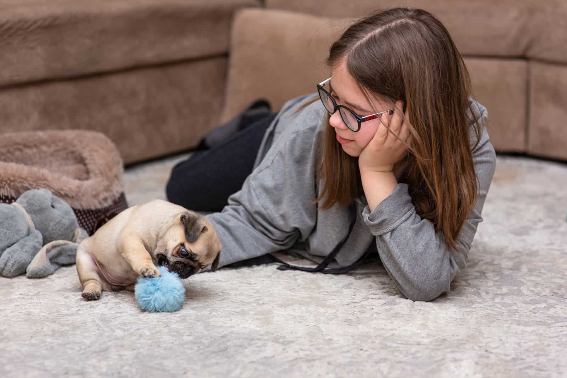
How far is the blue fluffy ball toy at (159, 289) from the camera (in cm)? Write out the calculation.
Edges: (134, 290), (185, 290)
Real size ≈ 6.8 cm
Apparent size = 185 - 134 = 51 px
Focal length ≈ 1620 px
Distance = focal length * real size / apparent size = 1620 * 6.8 / 51 = 216.0 cm
